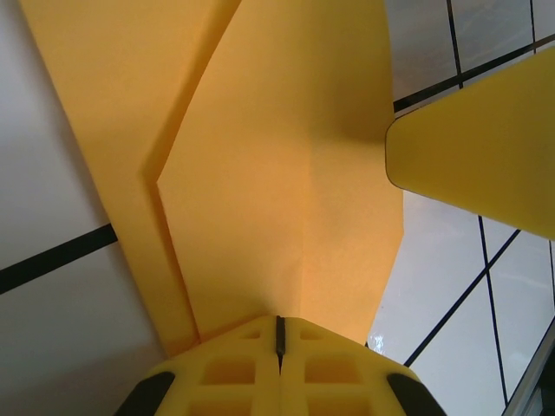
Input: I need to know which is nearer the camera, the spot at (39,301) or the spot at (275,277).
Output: The spot at (39,301).
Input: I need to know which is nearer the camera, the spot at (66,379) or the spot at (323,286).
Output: The spot at (66,379).
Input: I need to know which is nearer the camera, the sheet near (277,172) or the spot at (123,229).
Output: The spot at (123,229).
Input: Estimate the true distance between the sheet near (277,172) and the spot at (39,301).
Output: 6.0cm.
